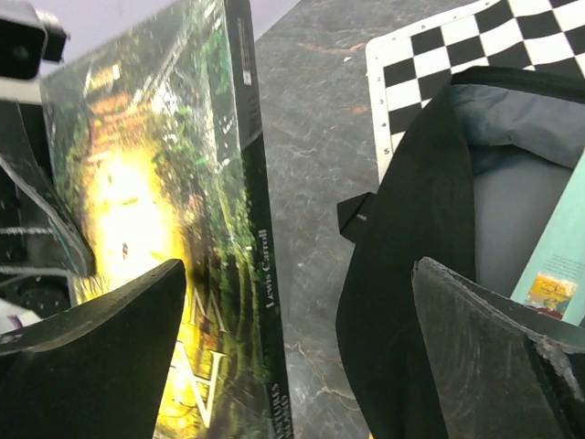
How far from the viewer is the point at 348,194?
0.42 m

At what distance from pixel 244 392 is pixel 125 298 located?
67 mm

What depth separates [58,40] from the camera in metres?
0.25

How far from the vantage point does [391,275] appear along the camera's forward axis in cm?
32.4

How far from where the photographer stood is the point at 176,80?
0.14 m

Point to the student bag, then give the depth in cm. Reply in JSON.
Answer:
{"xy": [402, 201], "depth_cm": 34.1}

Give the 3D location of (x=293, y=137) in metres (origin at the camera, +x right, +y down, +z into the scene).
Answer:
(0.002, -0.103, 0.497)

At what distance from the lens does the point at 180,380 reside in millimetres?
171

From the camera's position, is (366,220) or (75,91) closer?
(75,91)

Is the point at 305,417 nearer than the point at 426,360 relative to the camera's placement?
No

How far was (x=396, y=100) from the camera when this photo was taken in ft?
1.47

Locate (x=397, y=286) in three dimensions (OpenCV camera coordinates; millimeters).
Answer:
(85, 55, 319)

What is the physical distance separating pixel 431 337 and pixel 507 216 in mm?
227

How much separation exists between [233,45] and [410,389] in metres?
0.25

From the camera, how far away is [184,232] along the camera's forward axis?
15.7 centimetres

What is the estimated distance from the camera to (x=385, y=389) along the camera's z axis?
0.29 m

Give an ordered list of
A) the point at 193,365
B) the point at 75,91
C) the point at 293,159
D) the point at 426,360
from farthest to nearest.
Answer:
1. the point at 293,159
2. the point at 426,360
3. the point at 75,91
4. the point at 193,365

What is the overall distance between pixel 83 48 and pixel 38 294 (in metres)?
0.39
